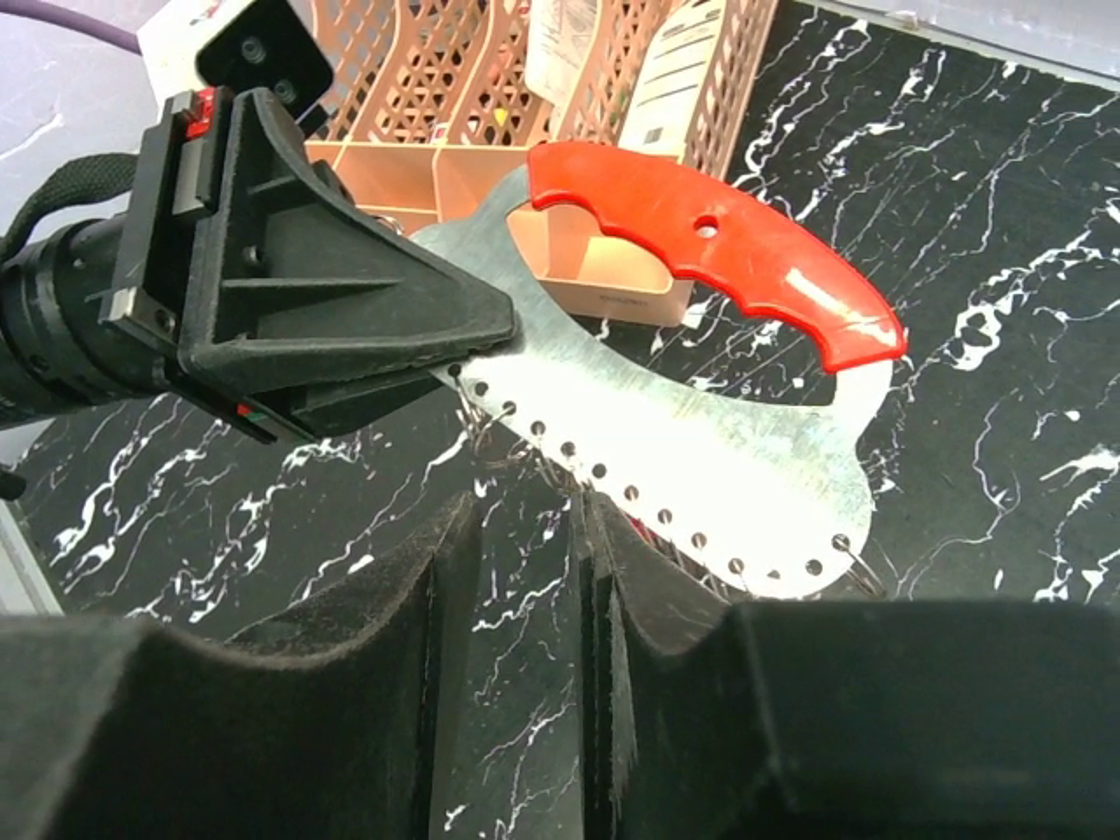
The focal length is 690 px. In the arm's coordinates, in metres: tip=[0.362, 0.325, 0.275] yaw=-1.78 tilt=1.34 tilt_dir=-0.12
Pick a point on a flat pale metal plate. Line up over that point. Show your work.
Flat pale metal plate: pixel (700, 438)
Going straight down, the gripper lands at: (700, 648)
Offset right in the image ≈ 0.037 m
Offset up in the image ≈ 0.020 m
Image right, in the arm's axes = (cos(yaw), sin(yaw)) = (cos(-1.78), sin(-1.78)) = (-0.208, -0.978)
Image up, in the arm's axes = (-sin(yaw), cos(yaw)) = (0.978, -0.208)
Move = offset right · image right + offset up · image up = 0.037 · (-0.208, -0.978) + 0.020 · (0.978, -0.208) = (0.012, -0.040) m
Target = tip + move = (0.362, 0.325) + (0.012, -0.040) = (0.374, 0.285) m
Distance to move = √(0.012² + (-0.040)²) = 0.042 m
Lined up already (within 0.02 m)? 0.042 ≥ 0.02, so no
